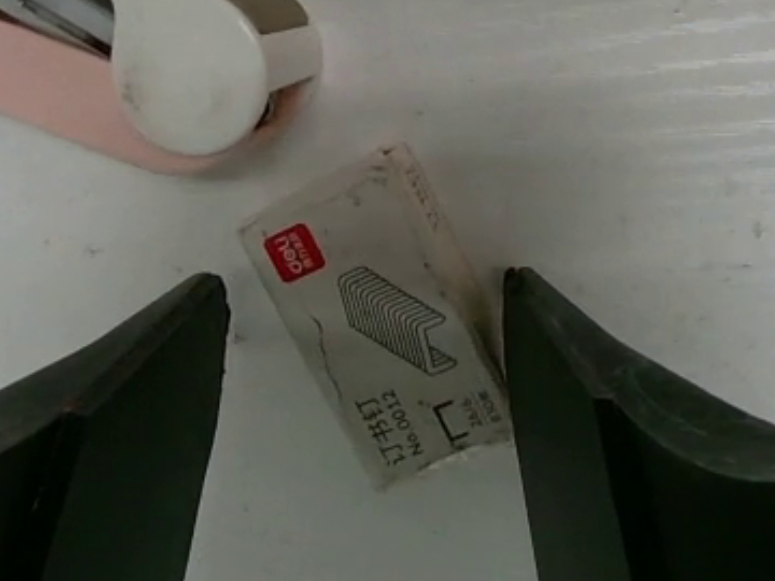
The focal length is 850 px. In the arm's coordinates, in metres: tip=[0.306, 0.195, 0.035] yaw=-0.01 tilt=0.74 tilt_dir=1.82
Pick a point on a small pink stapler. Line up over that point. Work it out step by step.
Small pink stapler: at (166, 59)
Where the gripper would land: (375, 276)
Gap right in the picture ≈ -0.024 m
Gap up in the picture ≈ 0.041 m
Picture right, in the arm's axes = (cos(yaw), sin(yaw)) = (cos(-0.01), sin(-0.01)) = (1.000, -0.010)
Picture up, in the arm's axes = (-sin(yaw), cos(yaw)) = (0.010, 1.000)
Move = gap right × picture right + gap up × picture up = -0.024 × (1.000, -0.010) + 0.041 × (0.010, 1.000) = (-0.024, 0.041) m
New position = tip + move = (0.306, 0.195) + (-0.024, 0.041) = (0.282, 0.236) m
Distance to move = √((-0.024)² + 0.041²) = 0.048 m
Already lined up (within 0.02 m)? 0.048 ≥ 0.02, so no
